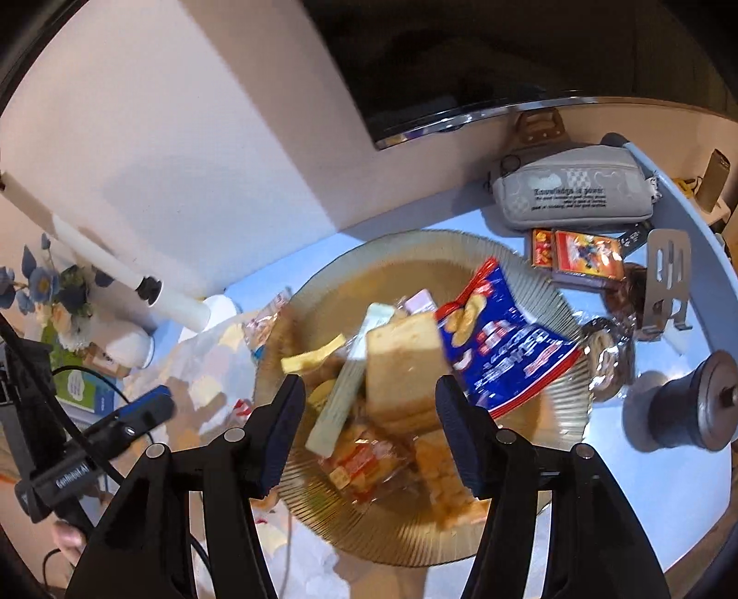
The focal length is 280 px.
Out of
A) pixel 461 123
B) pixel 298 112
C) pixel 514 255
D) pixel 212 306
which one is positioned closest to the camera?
pixel 461 123

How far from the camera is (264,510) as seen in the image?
24.4cm

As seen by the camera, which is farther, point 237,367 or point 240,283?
point 240,283

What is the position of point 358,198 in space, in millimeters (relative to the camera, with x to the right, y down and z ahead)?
(-12, -142, 353)

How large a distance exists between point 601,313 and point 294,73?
388mm

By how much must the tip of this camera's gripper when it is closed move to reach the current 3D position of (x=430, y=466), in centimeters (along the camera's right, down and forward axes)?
(4.0, 6.7, 3.1)

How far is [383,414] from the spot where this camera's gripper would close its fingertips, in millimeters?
47

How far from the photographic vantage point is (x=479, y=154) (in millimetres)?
311

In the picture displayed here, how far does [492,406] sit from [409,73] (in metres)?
0.229

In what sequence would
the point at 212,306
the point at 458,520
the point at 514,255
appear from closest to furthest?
1. the point at 458,520
2. the point at 514,255
3. the point at 212,306

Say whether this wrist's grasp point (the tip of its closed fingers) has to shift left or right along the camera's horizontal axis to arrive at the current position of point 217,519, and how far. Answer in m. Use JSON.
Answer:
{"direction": "left", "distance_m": 0.034}

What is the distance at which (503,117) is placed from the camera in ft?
0.849

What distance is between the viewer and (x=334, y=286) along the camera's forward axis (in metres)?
0.273

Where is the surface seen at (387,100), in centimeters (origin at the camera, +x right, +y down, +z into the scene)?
(1.3, -14.1, 15.5)

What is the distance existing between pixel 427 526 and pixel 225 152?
408 mm

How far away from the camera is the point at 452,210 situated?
0.345 metres

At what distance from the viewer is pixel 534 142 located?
0.261 m

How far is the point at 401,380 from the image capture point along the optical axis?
17.4 cm

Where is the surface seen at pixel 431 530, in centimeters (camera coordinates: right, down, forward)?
(4.9, 17.0, 16.2)

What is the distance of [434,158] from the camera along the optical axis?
0.313 meters

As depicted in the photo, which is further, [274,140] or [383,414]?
[274,140]

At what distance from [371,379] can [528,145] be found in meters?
0.323

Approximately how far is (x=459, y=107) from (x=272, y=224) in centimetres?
27.8

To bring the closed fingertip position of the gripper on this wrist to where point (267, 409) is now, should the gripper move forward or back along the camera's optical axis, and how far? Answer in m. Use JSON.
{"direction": "back", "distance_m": 0.040}

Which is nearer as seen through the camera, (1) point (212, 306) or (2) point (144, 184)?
(2) point (144, 184)

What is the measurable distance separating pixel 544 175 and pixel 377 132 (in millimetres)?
188

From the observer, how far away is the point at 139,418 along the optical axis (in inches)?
5.12
